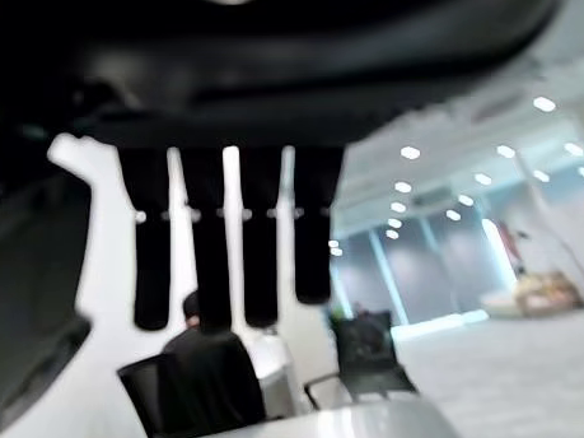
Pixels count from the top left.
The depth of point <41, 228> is 6 cm.
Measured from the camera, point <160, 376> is 117 cm away.
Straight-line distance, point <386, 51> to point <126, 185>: 8 cm.
